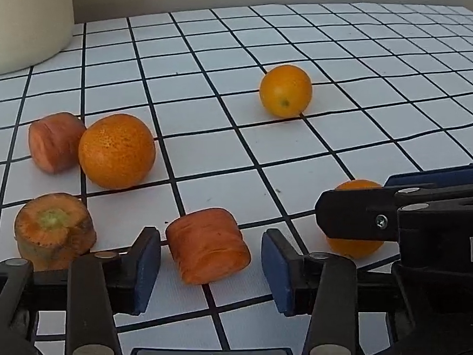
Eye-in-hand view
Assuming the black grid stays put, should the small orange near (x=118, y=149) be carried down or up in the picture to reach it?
up

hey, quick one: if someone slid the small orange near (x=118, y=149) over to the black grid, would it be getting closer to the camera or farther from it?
farther

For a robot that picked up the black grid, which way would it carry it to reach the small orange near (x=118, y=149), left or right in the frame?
left

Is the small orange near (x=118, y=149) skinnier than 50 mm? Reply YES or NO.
YES

